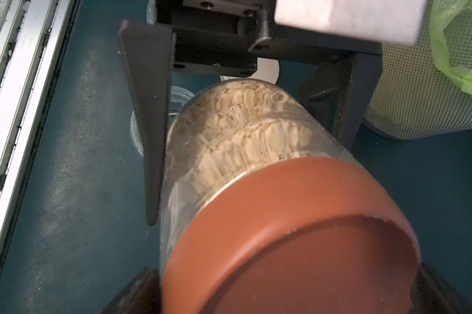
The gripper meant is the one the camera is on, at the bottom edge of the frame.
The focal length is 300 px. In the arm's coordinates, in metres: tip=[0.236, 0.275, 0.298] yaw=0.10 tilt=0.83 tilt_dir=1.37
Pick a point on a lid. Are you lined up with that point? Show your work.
Lid: at (293, 261)
Spot straight below the gripper: (282, 286)
Offset right in the image ≈ -0.004 m
Offset up in the image ≈ 0.008 m
Image right, in the arm's axes = (cos(yaw), sin(yaw)) = (cos(0.10), sin(0.10)) = (0.995, 0.100)
Image up, in the arm's axes = (-sin(yaw), cos(yaw)) = (-0.100, 0.995)
Move = offset right × image right + offset up × image up = -0.004 × (0.995, 0.100) + 0.008 × (-0.100, 0.995) = (-0.005, 0.008) m
New position = tip + move = (0.236, 0.275) + (-0.005, 0.008) = (0.231, 0.283) m
Distance to move = √((-0.005)² + 0.008²) = 0.009 m
Lined up (within 0.02 m)? 0.009 < 0.02, so yes
